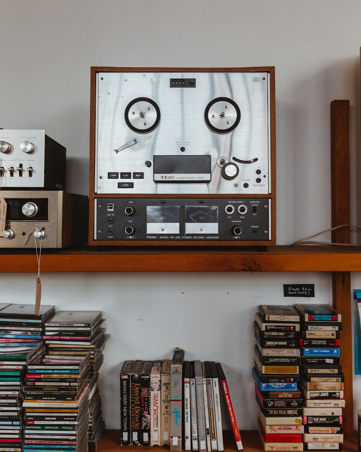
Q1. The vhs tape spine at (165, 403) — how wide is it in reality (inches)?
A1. Approx. 0.9 in.

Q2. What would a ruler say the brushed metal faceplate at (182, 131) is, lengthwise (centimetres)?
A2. Approx. 39.0 cm.

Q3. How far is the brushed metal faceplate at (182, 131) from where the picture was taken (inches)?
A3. Approx. 39.6 in.

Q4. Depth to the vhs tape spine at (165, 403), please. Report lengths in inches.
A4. Approx. 43.4 in.

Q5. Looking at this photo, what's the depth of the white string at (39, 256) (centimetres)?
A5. Approx. 97.8 cm.

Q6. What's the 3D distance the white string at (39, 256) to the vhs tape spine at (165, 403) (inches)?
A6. Approx. 18.8 in.

